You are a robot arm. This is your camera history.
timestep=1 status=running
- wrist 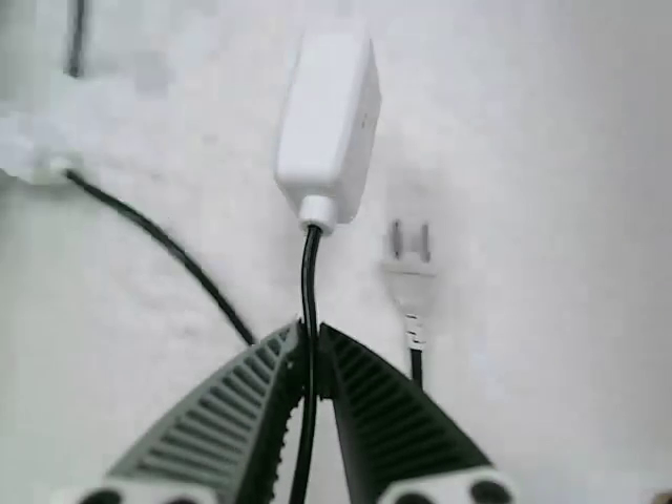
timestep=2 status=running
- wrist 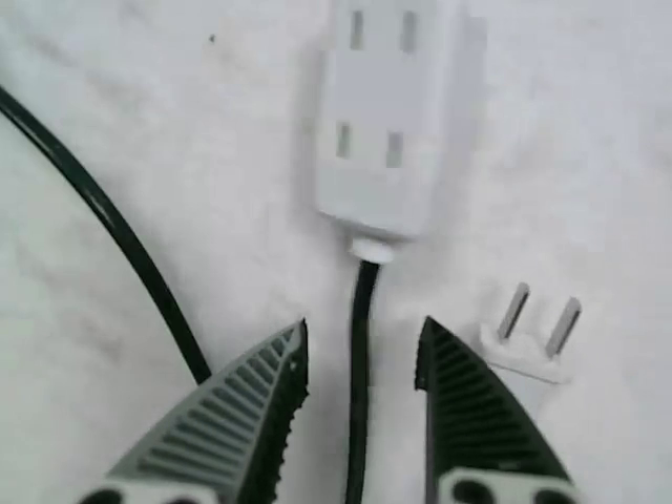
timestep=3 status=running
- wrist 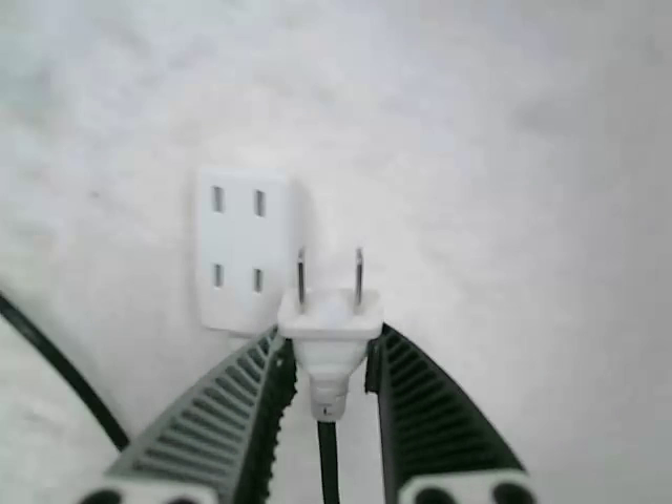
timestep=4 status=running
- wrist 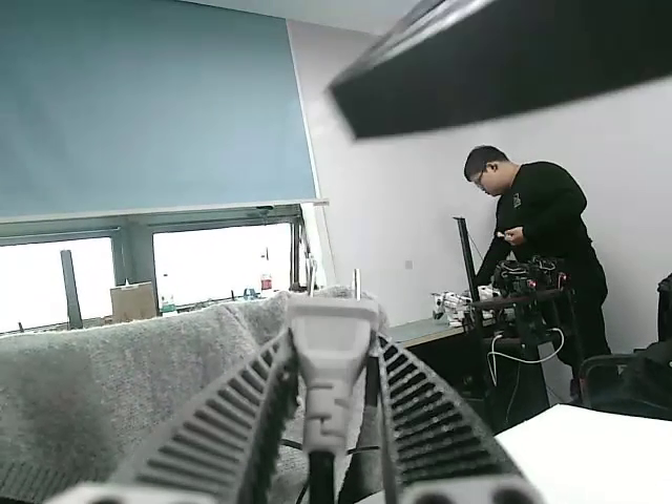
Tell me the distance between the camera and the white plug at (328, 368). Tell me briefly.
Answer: The depth is 4.6in.
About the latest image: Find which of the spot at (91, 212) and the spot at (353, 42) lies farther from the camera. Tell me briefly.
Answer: The farther one is the spot at (353, 42).
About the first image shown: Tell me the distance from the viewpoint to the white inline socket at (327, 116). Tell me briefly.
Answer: Roughly 5.4in.
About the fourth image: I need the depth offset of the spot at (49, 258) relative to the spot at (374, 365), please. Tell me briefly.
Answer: 59.0in behind.
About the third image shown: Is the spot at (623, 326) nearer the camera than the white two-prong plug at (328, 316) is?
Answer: no
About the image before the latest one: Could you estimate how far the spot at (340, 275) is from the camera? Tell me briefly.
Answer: Estimated at 6.1in.
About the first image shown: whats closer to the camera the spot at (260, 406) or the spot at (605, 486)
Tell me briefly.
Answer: The spot at (260, 406), I think.
